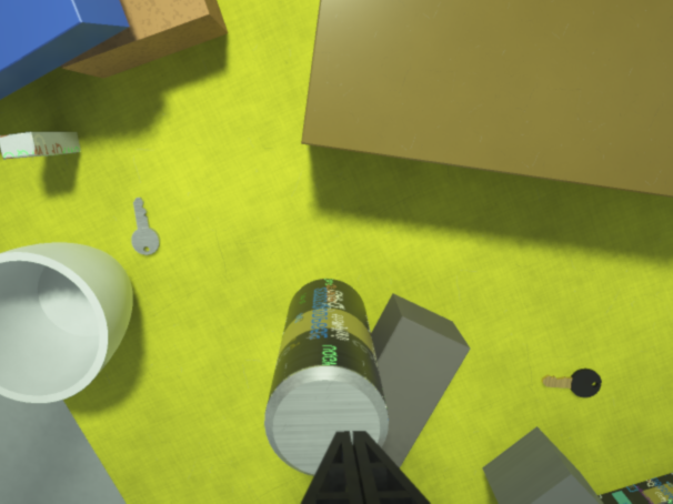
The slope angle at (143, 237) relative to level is 0 deg.
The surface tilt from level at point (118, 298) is 84 deg.
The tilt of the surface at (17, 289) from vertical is 15 deg.
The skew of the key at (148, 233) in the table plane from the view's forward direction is 8 deg.
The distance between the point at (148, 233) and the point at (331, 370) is 0.18 meters.
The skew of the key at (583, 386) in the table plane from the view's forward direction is 89 deg.
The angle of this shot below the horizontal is 76 deg.
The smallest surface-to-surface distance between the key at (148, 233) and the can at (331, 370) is 0.10 meters.
